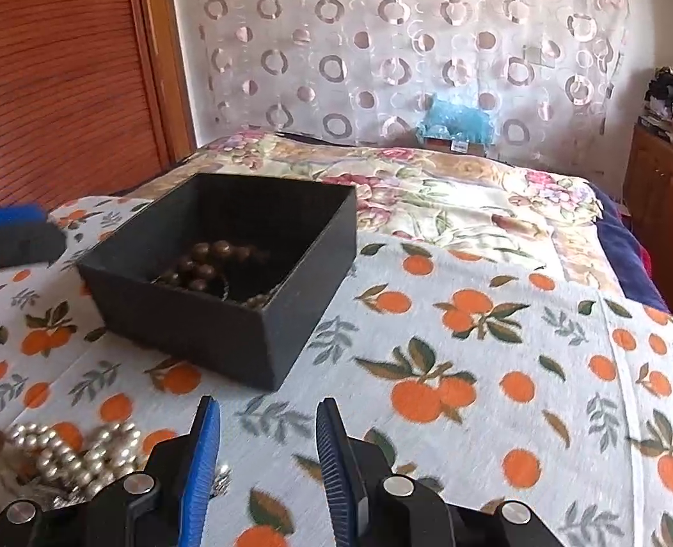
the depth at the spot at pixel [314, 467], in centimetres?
~15.7 cm
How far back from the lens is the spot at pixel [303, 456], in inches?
~6.4 in
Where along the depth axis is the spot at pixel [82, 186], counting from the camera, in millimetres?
~961 mm
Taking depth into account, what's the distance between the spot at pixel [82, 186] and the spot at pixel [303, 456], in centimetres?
~112.9 cm
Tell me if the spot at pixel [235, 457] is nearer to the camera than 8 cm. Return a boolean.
false
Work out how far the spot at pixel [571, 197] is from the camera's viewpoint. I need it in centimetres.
~110.7 cm
